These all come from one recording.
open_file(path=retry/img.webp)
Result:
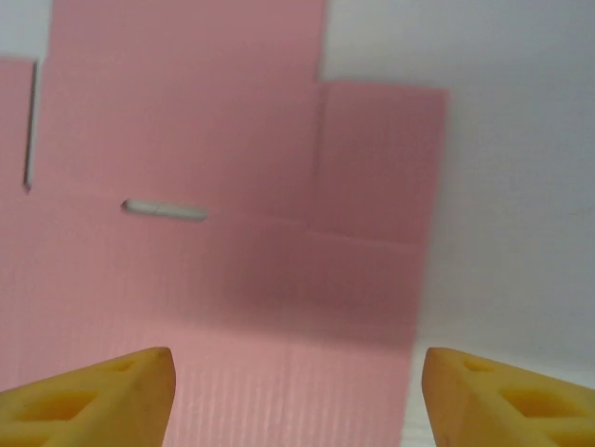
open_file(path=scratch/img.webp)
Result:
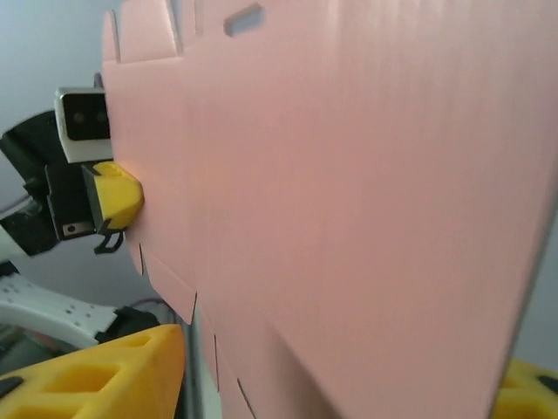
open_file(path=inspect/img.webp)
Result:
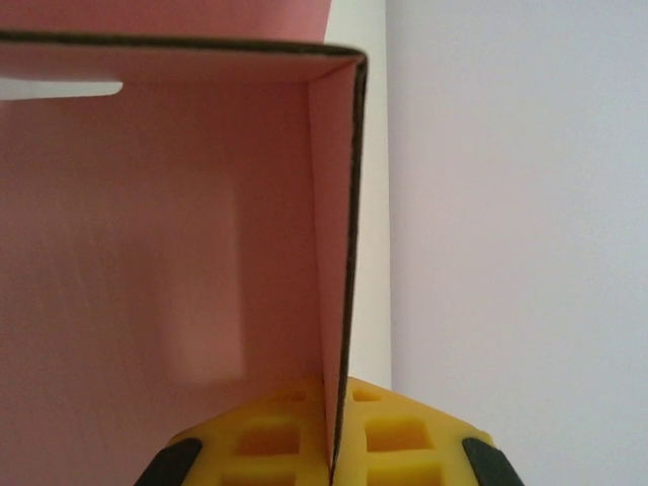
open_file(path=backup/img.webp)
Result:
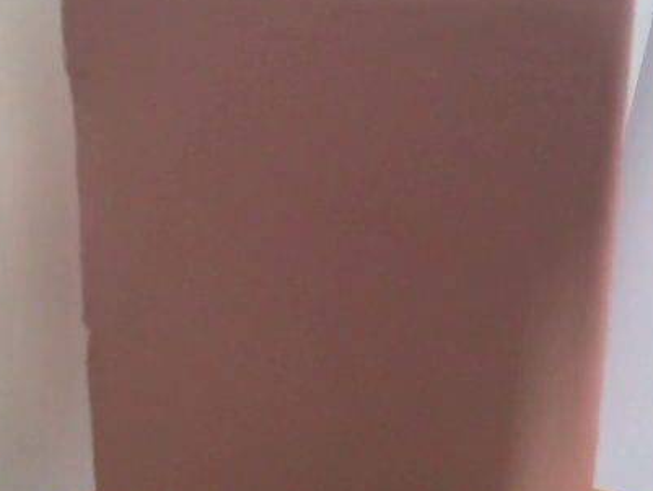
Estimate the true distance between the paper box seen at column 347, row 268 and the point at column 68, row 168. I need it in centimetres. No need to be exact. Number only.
10

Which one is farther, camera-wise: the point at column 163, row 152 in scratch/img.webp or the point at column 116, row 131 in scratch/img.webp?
point at column 116, row 131 in scratch/img.webp

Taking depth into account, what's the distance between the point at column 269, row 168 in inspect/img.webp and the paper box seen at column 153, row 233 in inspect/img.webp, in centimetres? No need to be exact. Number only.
3

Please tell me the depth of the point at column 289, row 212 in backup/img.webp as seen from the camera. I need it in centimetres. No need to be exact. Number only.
5

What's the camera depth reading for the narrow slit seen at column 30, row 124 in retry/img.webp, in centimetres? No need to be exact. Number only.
13

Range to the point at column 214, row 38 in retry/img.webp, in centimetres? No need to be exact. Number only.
12

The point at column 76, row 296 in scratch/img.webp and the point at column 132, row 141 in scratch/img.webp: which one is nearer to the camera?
point at column 132, row 141 in scratch/img.webp

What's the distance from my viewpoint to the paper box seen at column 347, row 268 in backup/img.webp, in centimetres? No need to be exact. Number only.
5

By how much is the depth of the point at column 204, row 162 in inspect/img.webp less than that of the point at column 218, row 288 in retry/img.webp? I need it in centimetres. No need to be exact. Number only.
4

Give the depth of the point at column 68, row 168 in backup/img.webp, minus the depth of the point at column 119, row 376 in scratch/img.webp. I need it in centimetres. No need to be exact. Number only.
7

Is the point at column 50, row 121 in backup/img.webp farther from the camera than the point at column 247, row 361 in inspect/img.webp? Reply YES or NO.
YES

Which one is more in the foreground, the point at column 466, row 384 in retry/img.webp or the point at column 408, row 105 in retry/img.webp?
point at column 466, row 384 in retry/img.webp

